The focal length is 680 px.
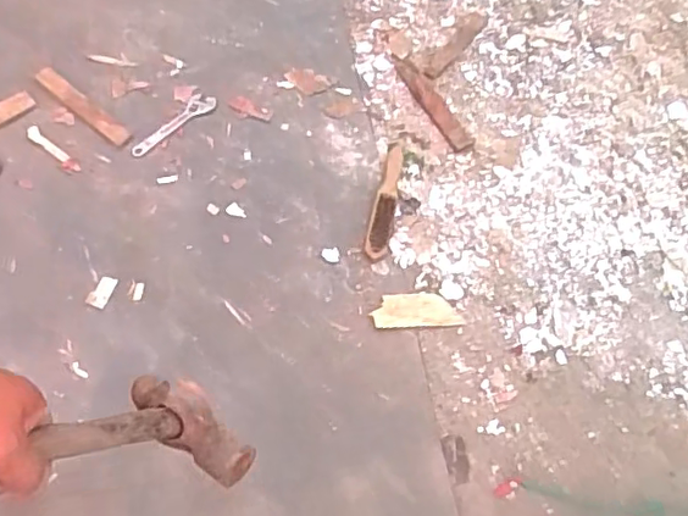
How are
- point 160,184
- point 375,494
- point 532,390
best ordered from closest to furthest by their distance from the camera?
point 375,494 < point 532,390 < point 160,184

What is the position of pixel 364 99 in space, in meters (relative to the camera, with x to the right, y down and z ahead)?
(0.040, -0.317, 1.364)

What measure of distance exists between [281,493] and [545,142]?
81.6 centimetres

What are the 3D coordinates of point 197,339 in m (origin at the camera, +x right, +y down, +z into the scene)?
(-0.244, 0.135, 1.131)

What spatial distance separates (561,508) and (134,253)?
2.675 ft

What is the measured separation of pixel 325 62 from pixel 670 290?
78.1 centimetres

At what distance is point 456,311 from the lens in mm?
1175

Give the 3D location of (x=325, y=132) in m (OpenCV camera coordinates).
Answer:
(-0.037, -0.244, 1.323)

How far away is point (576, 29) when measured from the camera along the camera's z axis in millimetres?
1439

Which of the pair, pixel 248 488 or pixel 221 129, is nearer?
pixel 248 488

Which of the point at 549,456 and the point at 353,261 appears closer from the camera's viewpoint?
the point at 549,456

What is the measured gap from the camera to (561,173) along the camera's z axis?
129.8 centimetres

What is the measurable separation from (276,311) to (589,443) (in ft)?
1.79

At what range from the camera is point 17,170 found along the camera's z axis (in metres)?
1.28

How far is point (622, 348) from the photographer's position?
1.15 m

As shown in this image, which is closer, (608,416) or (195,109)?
(608,416)

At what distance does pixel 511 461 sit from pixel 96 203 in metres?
0.85

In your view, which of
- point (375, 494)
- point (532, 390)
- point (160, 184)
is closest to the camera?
point (375, 494)

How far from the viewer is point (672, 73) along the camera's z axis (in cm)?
138.3

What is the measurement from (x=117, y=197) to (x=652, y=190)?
99.2 centimetres

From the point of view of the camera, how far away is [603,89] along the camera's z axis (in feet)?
4.52

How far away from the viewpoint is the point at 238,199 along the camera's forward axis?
1.26 metres

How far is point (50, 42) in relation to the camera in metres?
1.44
